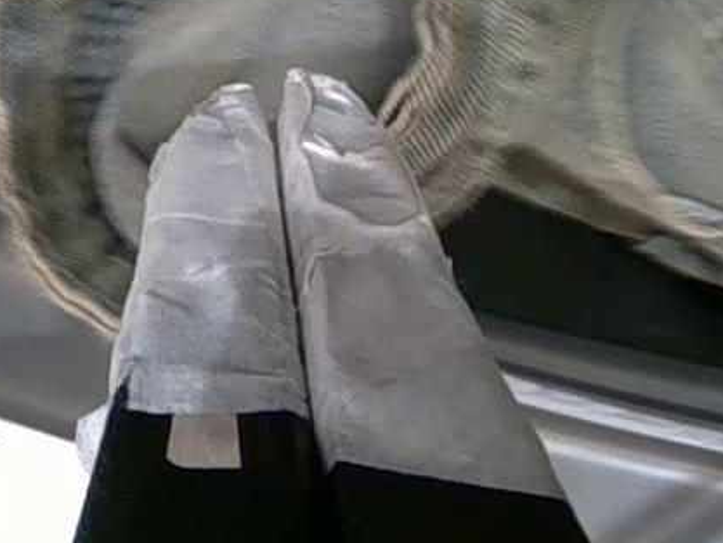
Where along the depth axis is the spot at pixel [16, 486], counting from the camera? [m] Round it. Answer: 0.58 m
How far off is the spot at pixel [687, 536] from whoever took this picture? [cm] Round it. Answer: 30 cm
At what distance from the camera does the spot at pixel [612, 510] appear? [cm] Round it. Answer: 30 cm
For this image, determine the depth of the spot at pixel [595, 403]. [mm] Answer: 285 mm
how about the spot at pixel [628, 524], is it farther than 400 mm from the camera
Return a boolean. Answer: false
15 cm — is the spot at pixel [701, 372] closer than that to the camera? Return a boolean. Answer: false
